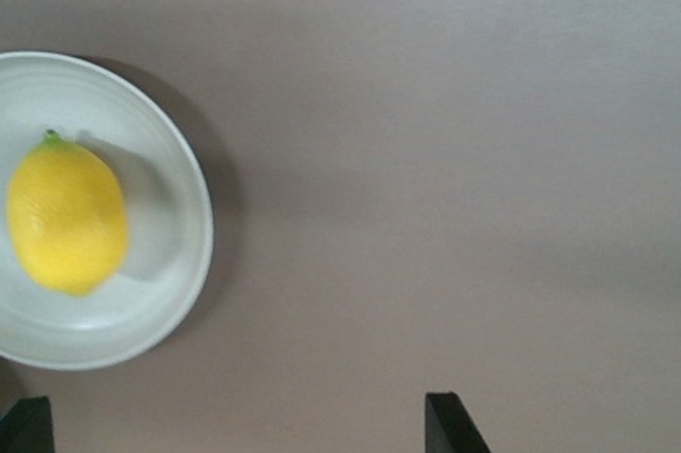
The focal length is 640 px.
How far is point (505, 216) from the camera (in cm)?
37.4
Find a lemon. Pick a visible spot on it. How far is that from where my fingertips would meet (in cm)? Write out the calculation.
Where the fingertips would meet: at (240, 403), depth: about 16.4 cm
Lemon: at (66, 206), depth: about 32.3 cm
Ahead = object depth - fingertip depth = 32.3 - 16.4 = 15.9 cm
Right of the fingertips: about -10.0 cm
Down from the fingertips: about -4.2 cm
Straight-line distance = sqrt(ahead^2 + right^2 + down^2) = sqrt(15.9^2 + (-10.0)^2 + (-4.2)^2) = 19.2 cm
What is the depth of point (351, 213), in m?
0.382
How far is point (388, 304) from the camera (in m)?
0.394
